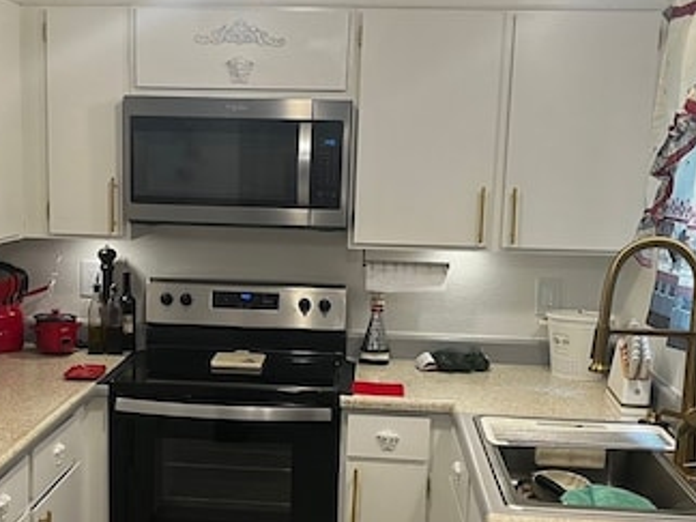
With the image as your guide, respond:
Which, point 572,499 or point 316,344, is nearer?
point 572,499

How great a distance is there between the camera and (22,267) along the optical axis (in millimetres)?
3549

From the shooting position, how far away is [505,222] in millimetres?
3235

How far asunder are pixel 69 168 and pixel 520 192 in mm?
1500

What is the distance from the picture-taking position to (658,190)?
296 centimetres

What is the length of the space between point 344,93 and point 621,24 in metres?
0.89

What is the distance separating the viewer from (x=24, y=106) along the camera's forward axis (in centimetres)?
325

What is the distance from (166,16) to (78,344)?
3.89ft

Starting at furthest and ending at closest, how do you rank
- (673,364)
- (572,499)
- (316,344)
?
1. (316,344)
2. (673,364)
3. (572,499)

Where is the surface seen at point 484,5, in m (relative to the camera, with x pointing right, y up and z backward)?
(0.43, 0.80, -3.17)

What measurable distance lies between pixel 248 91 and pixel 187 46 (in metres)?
0.24

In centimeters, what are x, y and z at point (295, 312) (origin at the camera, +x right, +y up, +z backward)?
(-19, -18, -343)

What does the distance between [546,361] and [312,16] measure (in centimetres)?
146

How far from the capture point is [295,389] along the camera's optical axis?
2.99 metres

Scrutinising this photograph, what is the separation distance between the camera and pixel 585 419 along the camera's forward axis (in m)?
2.76

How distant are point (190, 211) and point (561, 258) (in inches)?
52.2

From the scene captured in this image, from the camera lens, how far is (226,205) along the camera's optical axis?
3.19m

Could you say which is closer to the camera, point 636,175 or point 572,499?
point 572,499

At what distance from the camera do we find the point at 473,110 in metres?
3.19

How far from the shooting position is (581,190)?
10.5 ft

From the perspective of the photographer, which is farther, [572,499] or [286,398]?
[286,398]

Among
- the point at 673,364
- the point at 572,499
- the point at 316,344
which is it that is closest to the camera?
the point at 572,499

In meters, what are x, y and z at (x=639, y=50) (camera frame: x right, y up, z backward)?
(0.90, 0.65, -3.16)
